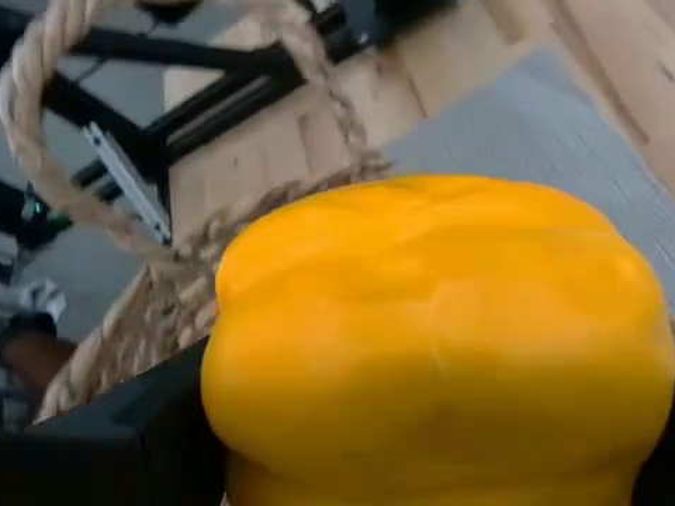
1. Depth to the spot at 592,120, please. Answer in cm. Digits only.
36.1
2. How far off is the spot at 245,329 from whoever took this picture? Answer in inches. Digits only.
2.6
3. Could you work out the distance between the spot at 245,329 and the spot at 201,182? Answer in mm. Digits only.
534
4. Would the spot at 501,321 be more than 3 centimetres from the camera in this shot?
Yes
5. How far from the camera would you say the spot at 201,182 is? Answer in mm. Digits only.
567
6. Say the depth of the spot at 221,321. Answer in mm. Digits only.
71
